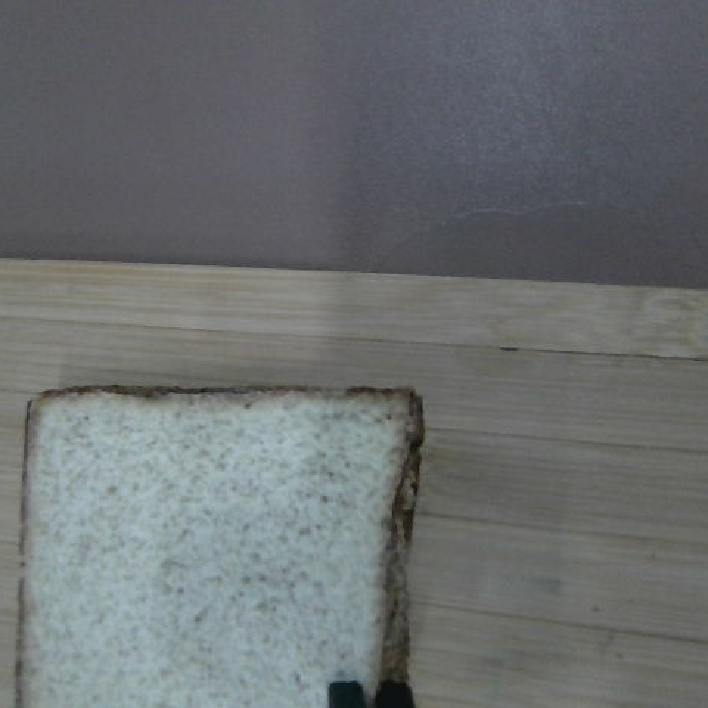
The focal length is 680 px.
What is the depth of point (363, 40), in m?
0.22
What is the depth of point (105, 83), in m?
0.24
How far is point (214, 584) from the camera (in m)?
0.15
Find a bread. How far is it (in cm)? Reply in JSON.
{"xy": [217, 531], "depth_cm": 15.2}
